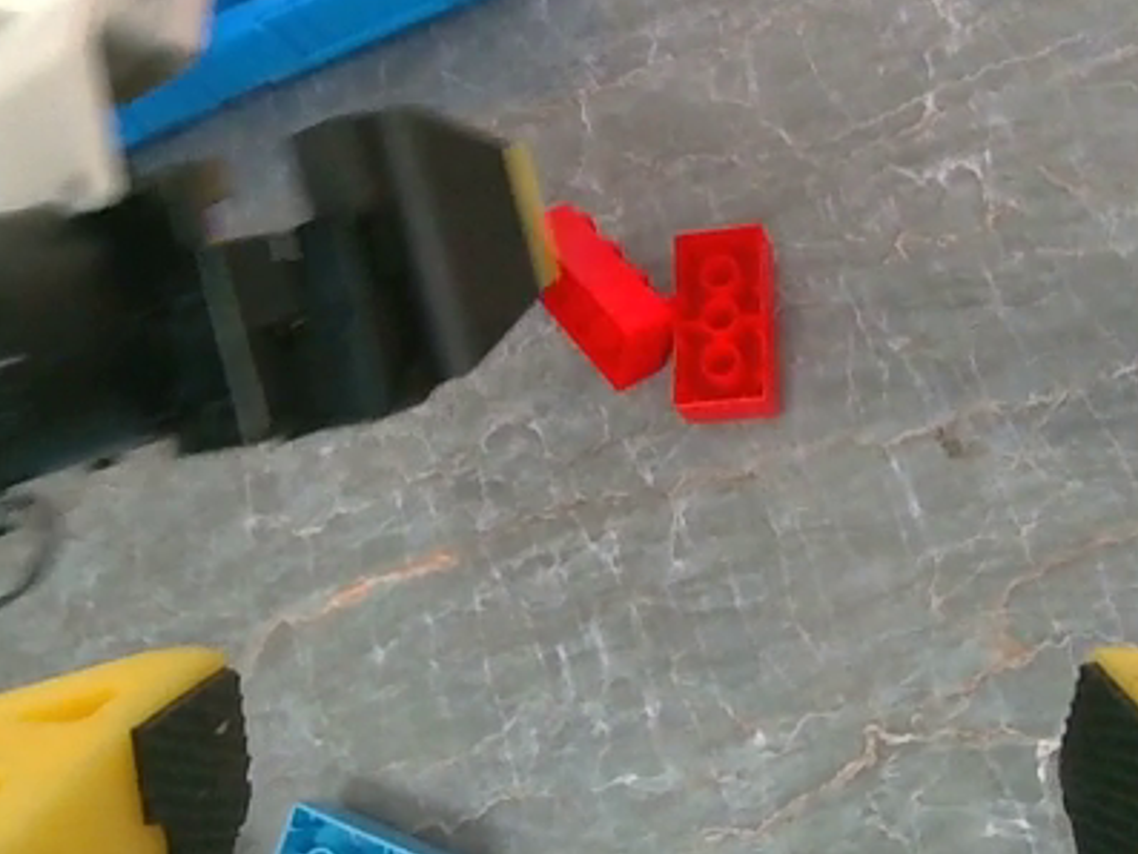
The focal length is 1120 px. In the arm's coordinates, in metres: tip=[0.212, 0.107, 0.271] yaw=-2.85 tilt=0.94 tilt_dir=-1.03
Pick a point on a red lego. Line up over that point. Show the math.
Red lego: pixel (609, 308)
Going straight down, the gripper lands at: (943, 776)
Error right in the image ≈ -0.091 m
Error up in the image ≈ 0.145 m
Image right, in the arm's axes = (cos(yaw), sin(yaw)) = (cos(-2.85), sin(-2.85)) = (-0.958, -0.287)
Image up, in the arm's axes = (-sin(yaw), cos(yaw)) = (0.287, -0.958)
Move = error right · image right + error up · image up = -0.091 · (-0.958, -0.287) + 0.145 · (0.287, -0.958) = (0.129, -0.113) m
Target = tip + move = (0.212, 0.107) + (0.129, -0.113) = (0.341, -0.006) m
Distance to move = √(0.129² + (-0.113)²) = 0.171 m
Lined up before moving (within 0.02 m)? 0.171 ≥ 0.02, so no
